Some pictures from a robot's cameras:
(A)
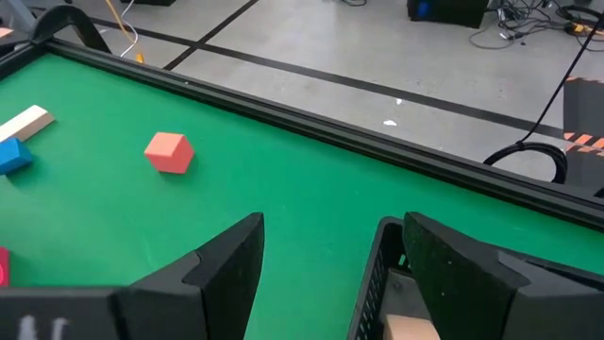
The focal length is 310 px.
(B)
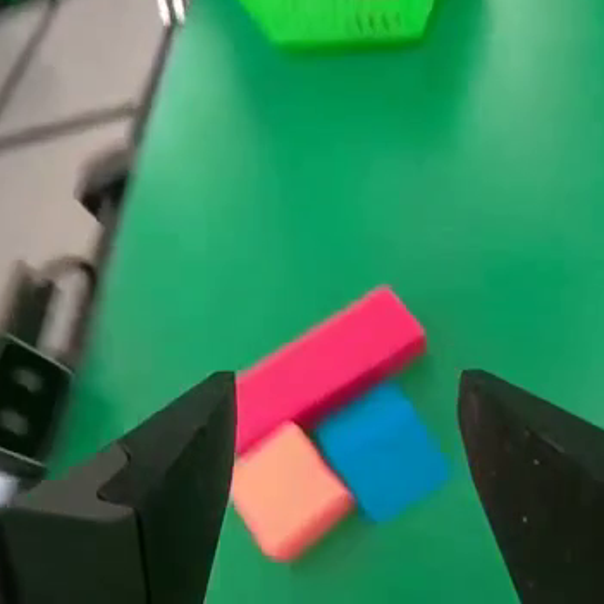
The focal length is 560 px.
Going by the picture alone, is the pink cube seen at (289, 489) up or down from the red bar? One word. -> Down
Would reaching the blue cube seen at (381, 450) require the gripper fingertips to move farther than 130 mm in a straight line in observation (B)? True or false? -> False
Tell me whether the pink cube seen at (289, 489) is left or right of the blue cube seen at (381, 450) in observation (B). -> Left
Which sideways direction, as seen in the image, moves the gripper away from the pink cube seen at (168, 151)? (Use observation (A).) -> Right
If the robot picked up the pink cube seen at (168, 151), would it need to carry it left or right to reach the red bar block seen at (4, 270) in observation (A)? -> Left
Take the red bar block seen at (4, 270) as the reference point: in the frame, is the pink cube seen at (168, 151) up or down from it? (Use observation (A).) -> Up
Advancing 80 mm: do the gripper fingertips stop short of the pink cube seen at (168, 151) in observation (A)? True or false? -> True
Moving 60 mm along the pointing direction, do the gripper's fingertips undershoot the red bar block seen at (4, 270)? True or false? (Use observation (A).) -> True
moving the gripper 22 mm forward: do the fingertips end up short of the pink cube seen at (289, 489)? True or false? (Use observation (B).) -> True
